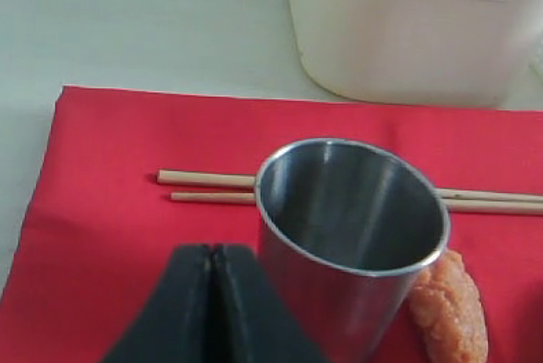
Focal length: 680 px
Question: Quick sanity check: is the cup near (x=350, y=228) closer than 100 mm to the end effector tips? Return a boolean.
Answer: False

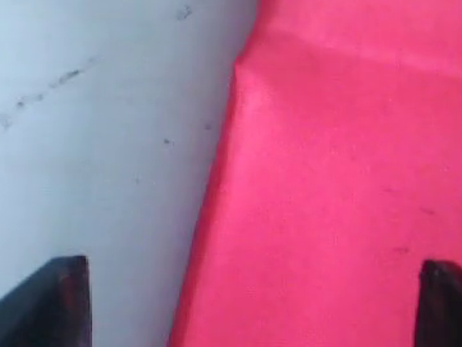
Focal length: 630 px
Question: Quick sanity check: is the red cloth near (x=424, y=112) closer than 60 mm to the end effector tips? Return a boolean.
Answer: False

